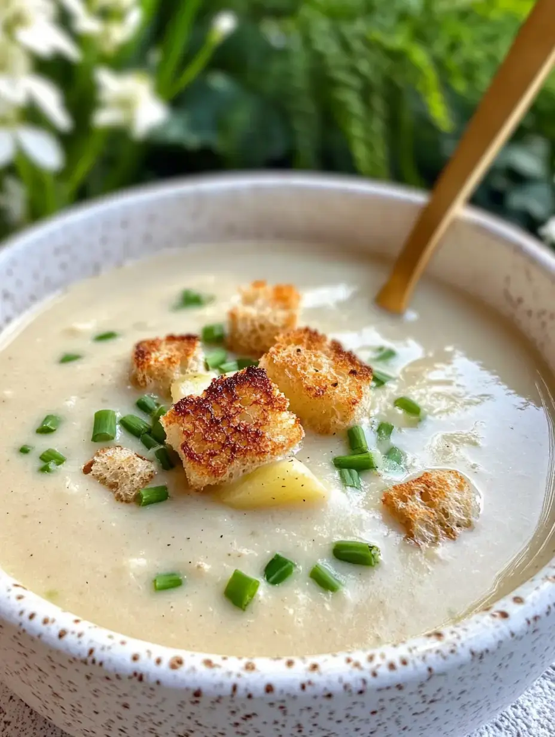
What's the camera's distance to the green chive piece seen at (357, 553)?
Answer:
10.1 inches
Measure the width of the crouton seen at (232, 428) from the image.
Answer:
0.8 inches
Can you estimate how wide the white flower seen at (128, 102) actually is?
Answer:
1.0 inches
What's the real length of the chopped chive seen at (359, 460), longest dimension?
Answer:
0.4 inches
